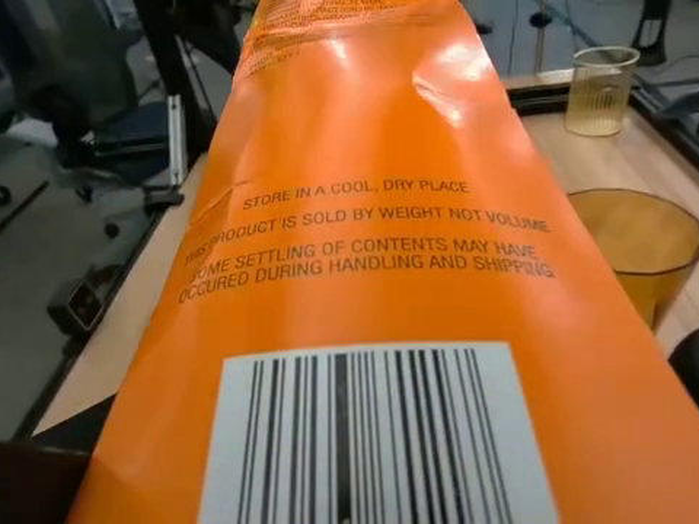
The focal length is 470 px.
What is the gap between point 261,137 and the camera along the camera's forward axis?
9.4cm

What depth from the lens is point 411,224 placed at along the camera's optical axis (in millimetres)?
74

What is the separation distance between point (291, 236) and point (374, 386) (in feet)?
0.092

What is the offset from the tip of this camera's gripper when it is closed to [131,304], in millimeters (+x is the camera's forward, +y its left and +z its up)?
(434, 262, -31)

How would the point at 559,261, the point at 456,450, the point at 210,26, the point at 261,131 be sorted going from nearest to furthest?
the point at 456,450
the point at 559,261
the point at 261,131
the point at 210,26

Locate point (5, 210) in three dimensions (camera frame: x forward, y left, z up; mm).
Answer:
(2636, 1995, 300)

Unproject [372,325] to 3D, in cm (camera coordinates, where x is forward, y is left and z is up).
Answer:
(6.3, -0.3, -0.8)

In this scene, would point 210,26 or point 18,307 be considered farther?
point 18,307

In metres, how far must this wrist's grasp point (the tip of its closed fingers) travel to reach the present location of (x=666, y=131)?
0.745

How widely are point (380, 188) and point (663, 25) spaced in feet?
12.715

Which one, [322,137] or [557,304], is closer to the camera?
[557,304]

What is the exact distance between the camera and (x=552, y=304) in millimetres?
68

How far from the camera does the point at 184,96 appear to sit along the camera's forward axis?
78.8 centimetres

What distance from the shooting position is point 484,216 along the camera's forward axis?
3.01 inches

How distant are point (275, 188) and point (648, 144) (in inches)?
29.28

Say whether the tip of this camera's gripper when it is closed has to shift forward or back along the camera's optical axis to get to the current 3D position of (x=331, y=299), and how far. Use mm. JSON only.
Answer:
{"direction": "back", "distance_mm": 44}

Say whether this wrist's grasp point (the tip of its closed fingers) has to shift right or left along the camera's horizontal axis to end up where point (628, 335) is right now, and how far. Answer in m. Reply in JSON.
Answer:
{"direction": "right", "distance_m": 0.033}

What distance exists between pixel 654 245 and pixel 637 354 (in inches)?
12.07

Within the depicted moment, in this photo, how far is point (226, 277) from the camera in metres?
0.073

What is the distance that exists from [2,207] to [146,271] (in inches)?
108.36

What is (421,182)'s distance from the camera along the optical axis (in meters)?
0.080

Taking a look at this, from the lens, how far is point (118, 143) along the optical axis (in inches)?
34.70

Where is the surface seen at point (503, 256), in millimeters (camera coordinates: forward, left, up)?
(71, -23, 1)

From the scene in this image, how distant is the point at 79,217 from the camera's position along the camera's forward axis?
2446 millimetres

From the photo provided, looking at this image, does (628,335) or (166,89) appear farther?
(166,89)

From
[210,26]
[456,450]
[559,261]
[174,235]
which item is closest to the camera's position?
[456,450]

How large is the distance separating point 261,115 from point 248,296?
0.047 m
